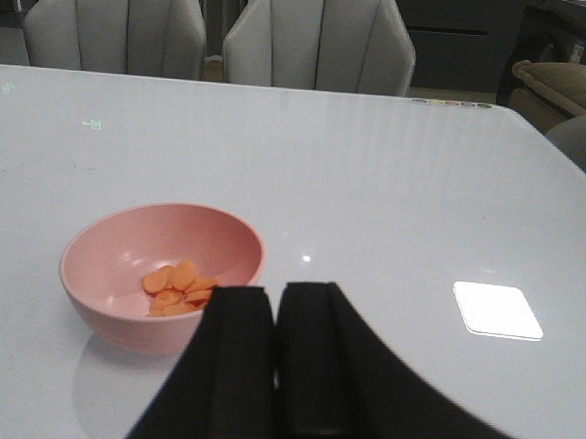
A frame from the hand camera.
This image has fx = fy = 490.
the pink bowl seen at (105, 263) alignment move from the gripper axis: 0.121 meters left, 0.108 meters down
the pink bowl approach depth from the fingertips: 0.220 meters
